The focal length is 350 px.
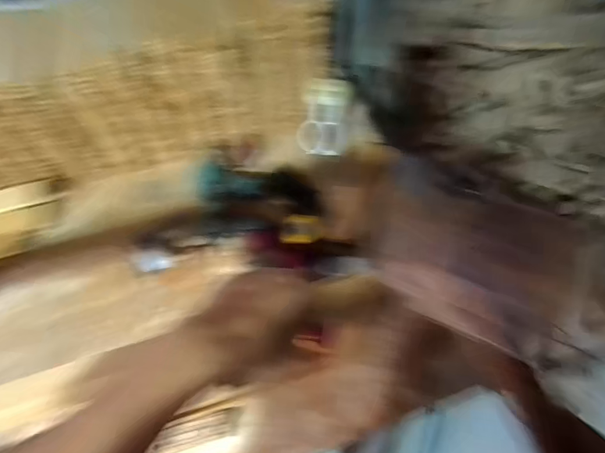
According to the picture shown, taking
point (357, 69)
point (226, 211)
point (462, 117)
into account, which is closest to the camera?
point (226, 211)

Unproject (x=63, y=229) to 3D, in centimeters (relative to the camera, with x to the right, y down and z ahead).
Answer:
(-61.9, 0.7, 88.0)

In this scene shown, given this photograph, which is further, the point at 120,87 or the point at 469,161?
the point at 469,161

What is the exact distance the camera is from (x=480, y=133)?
1.455 m

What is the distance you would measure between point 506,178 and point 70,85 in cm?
151.4

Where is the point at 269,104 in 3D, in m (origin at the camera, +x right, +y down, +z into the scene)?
(-0.090, -0.325, 0.918)

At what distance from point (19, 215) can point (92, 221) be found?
0.179m

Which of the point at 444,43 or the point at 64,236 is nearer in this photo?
the point at 64,236

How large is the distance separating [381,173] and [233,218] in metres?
0.412

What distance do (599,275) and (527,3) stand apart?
1.238 metres

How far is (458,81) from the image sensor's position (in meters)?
1.512

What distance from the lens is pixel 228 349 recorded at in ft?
0.815

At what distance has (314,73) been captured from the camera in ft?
3.018

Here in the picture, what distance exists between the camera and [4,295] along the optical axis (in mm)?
802

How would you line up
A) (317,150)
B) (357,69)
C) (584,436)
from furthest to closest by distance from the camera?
1. (357,69)
2. (317,150)
3. (584,436)

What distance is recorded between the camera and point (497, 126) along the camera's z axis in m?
1.377

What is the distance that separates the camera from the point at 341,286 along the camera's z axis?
0.316 metres

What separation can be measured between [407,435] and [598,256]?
1.181m

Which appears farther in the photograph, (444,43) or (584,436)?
(444,43)

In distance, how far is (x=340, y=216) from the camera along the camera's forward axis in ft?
3.144

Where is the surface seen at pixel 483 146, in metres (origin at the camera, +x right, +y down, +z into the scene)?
(0.758, -0.335, 1.468)

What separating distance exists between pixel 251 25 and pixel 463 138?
3.675 feet

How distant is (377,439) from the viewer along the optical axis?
1282 mm
